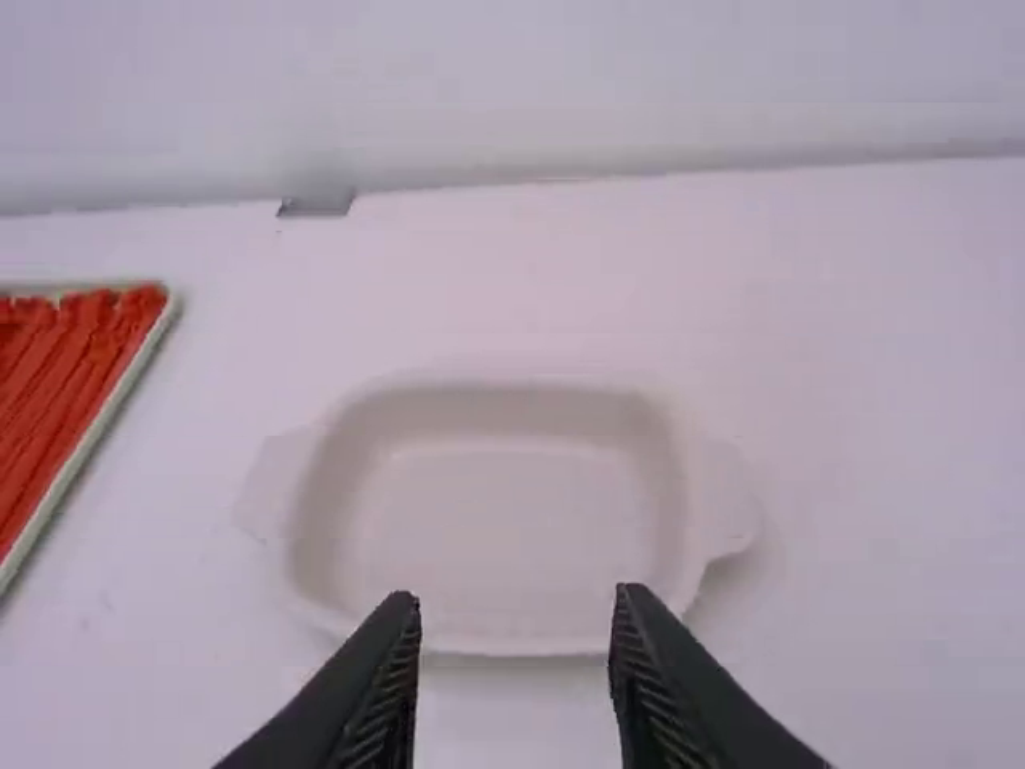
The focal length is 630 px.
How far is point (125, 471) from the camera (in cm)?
36.8
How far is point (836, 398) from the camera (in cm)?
35.3
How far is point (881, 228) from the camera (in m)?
0.450
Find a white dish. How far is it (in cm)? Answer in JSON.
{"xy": [506, 497], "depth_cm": 33.0}
